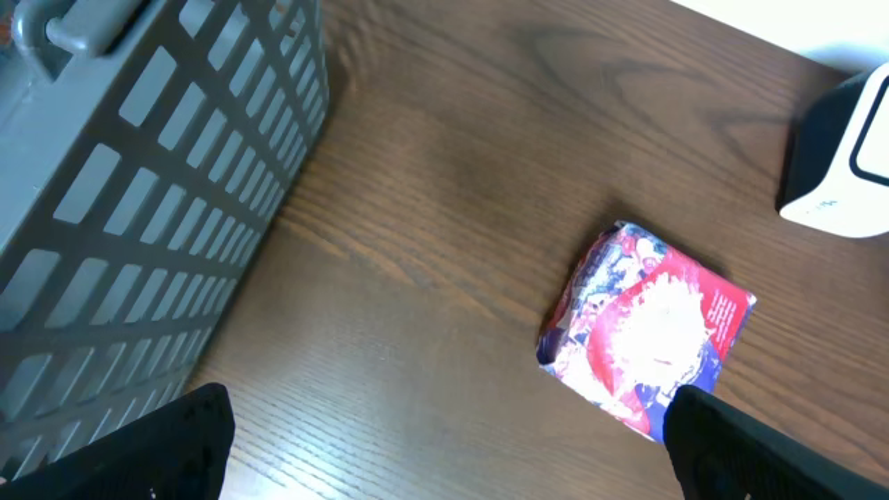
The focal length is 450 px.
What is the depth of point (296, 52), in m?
0.246
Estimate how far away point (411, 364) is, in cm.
36.9
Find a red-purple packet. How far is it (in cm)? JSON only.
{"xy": [646, 321], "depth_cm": 32.3}
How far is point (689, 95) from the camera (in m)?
0.427
